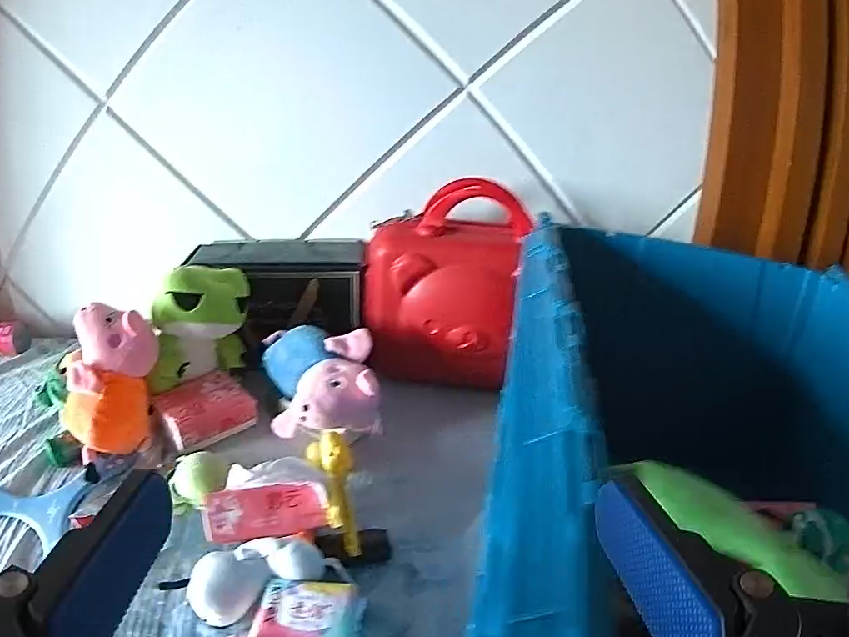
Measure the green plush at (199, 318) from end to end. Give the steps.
Actual span: about 14.6 cm
Edge pixels: (197, 376), (202, 266)
Span in pixels = sqrt((202 - 197)^2 + (376 - 266)^2) = 110 px
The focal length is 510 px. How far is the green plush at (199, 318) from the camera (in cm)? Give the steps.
Depth = focal length * actual span / span in pixels = 510 * 14.6 / 110 = 67.7 cm
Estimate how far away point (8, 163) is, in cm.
73.5
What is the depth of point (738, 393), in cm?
52.5
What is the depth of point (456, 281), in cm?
66.4
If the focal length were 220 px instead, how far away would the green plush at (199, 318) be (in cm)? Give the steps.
Depth = focal length * actual span / span in pixels = 220 * 14.6 / 110 = 29.2 cm
